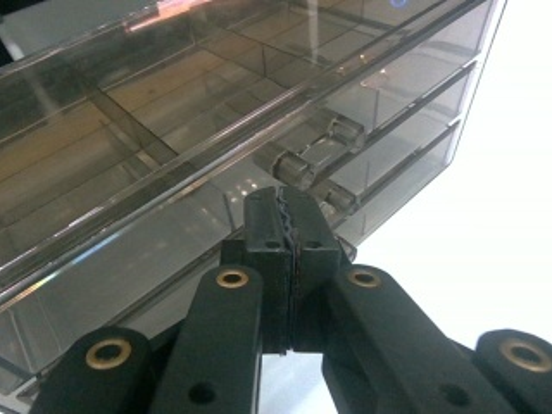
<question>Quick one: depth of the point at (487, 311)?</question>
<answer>Approx. 0.178 m.</answer>
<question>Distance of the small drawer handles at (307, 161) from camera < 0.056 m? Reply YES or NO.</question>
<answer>NO.</answer>
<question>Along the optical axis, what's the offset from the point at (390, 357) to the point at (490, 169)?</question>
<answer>Approx. 0.182 m.</answer>
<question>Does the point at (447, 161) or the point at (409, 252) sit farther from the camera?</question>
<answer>The point at (447, 161).</answer>
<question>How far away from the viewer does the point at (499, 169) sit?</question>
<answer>Approx. 0.235 m.</answer>
